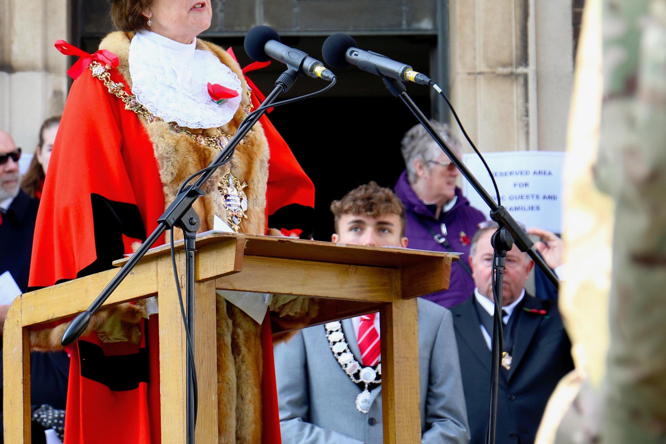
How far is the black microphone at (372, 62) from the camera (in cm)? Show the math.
Edge pixels: (323, 57), (431, 80)
Actual size parallel to the image plane ≈ 29.1 cm
Size in pixels = √((431 - 323)² + (80 - 57)²) = 110 px
Focal length ≈ 2320 px
Depth = focal length · actual size / size in pixels = 2320 · 29.1 / 110 = 613.7 cm
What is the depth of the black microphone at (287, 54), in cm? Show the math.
Edge pixels: (244, 48), (334, 75)
Actual size parallel to the image plane ≈ 25.8 cm
Size in pixels = √((334 - 244)² + (75 - 48)²) = 94 px
Depth = focal length · actual size / size in pixels = 2320 · 25.8 / 94 = 636.8 cm
